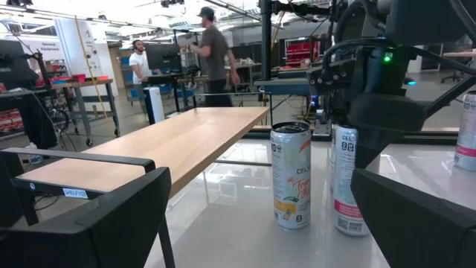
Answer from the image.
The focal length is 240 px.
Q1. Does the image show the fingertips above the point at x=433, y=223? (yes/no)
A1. yes

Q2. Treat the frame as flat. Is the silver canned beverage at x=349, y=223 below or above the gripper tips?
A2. below

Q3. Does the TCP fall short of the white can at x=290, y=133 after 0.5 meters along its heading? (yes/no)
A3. no

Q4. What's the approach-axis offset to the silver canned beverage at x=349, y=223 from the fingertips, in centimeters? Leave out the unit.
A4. 17.9

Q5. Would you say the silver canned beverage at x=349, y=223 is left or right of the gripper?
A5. right

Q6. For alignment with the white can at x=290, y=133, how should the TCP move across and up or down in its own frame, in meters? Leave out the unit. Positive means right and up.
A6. +0.057, -0.053

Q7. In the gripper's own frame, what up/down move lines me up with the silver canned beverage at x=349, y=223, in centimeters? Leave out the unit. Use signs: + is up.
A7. -17.6

